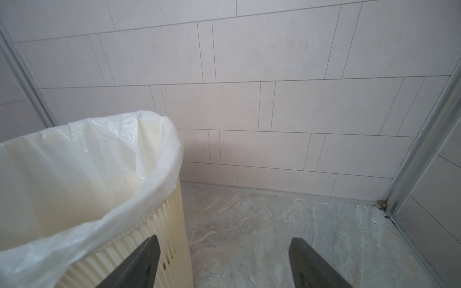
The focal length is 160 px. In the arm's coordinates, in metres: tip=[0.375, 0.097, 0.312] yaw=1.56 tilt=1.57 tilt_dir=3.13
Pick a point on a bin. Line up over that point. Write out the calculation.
Bin: pixel (90, 188)
Spot straight below the gripper: below the image
Error right in the image: about -0.264 m
Error up in the image: about 0.181 m
Image right, in the arm's axes = (cos(yaw), sin(yaw)) = (cos(1.56), sin(1.56)) = (0.011, 1.000)
Image up, in the arm's axes = (-sin(yaw), cos(yaw)) = (-1.000, 0.011)
Move = error right * image right + error up * image up = -0.264 * (0.011, 1.000) + 0.181 * (-1.000, 0.011) = (-0.184, -0.262) m
Goal = tip + move = (0.375, 0.097) + (-0.184, -0.262) = (0.191, -0.165) m
Length of the move = sqrt((-0.184)^2 + (-0.262)^2) = 0.320 m
Lined up before the move (within 0.02 m)? 0.320 >= 0.02, so no
